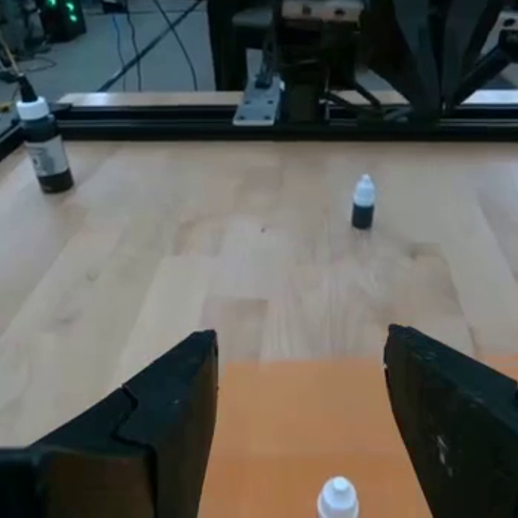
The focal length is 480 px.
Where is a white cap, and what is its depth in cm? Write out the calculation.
Pixel: (336, 497)
Opposite edges: (319, 497), (356, 497)
Span in pixels = 356 − 319 = 37 px
True span ≈ 1.5 cm
Depth = focal length × true span ÷ span in pixels = 480 × 1.5 ÷ 37 = 19.5 cm
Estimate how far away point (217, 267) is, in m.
0.396
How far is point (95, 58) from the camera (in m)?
3.869
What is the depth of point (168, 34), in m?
4.046
